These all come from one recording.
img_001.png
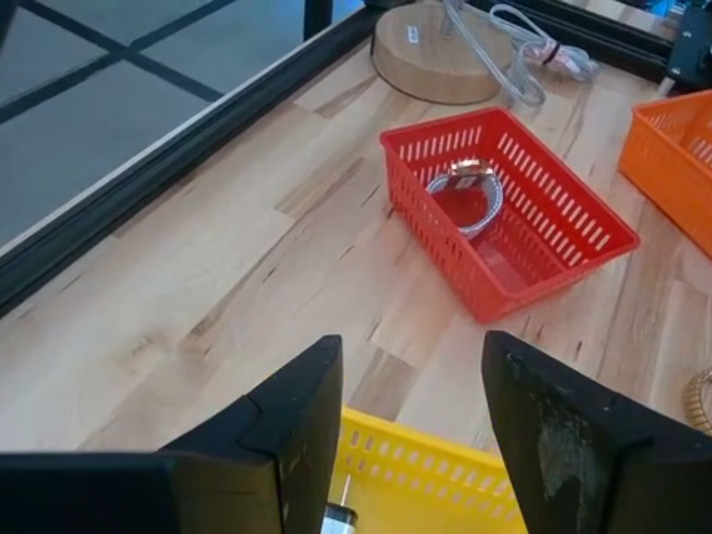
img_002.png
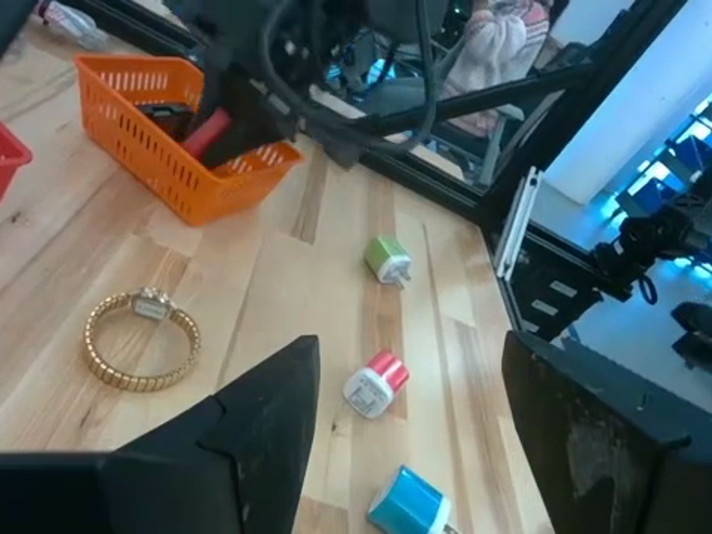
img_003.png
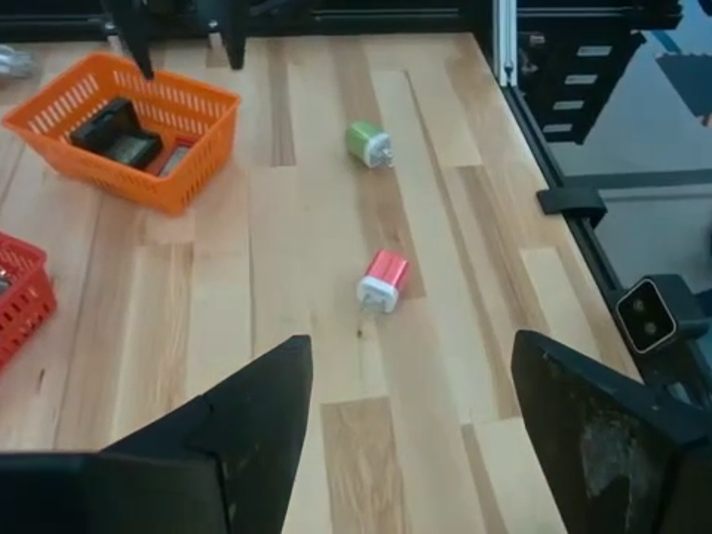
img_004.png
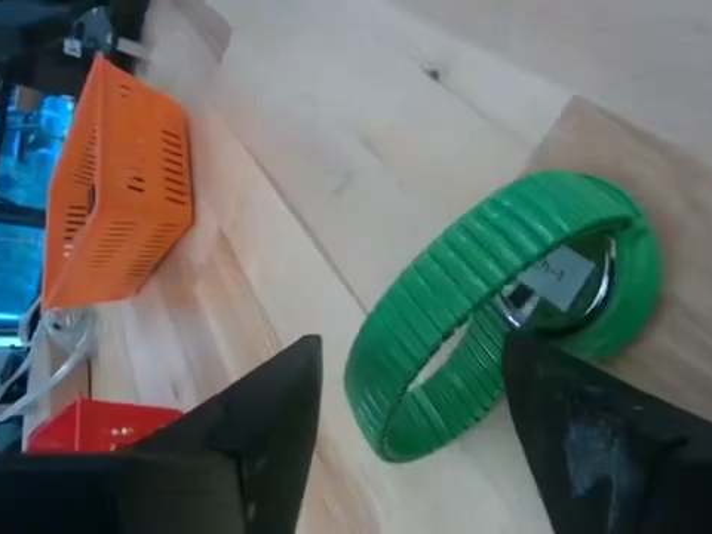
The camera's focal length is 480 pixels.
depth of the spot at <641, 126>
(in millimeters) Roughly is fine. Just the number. 102
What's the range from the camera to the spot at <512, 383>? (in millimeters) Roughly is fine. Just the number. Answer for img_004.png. 99
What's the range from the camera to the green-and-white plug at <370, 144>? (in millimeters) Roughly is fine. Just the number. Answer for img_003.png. 428
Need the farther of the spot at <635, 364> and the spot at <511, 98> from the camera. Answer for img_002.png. spot at <635, 364>
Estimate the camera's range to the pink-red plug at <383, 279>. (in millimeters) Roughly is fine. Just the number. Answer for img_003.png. 344
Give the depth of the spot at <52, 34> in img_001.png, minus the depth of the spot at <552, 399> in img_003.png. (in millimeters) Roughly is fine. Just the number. 1979
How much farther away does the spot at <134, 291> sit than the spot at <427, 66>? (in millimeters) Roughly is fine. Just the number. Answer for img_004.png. 211
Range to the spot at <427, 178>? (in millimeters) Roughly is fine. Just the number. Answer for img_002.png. 648
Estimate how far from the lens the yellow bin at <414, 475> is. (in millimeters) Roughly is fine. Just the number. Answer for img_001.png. 228
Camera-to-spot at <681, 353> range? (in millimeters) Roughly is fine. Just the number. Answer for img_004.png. 92
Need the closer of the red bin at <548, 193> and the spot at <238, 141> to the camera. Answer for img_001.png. red bin at <548, 193>
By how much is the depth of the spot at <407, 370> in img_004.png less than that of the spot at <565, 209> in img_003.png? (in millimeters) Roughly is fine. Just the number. 332
